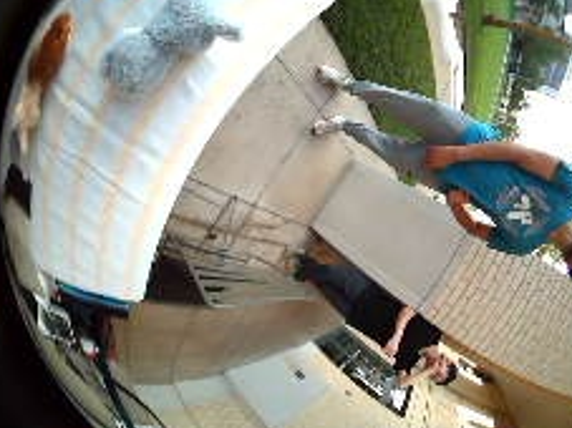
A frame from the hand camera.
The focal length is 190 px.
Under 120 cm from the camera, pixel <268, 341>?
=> no
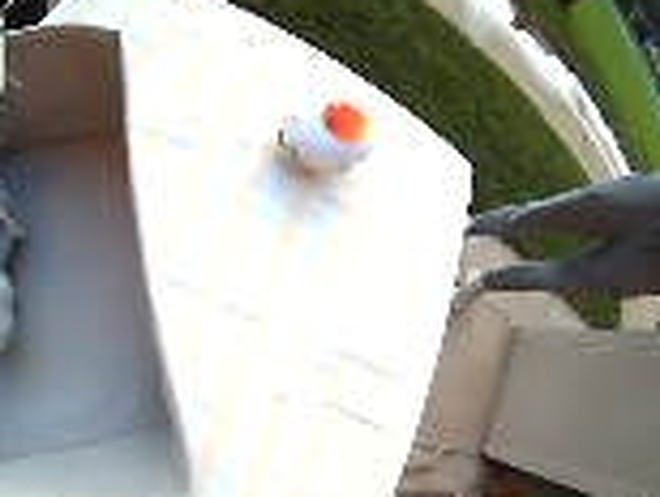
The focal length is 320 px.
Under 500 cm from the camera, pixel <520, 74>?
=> yes
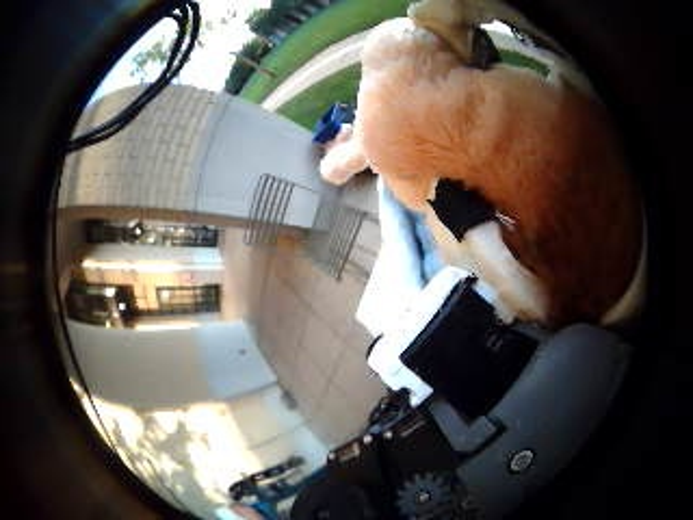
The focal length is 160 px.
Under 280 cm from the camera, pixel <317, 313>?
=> yes
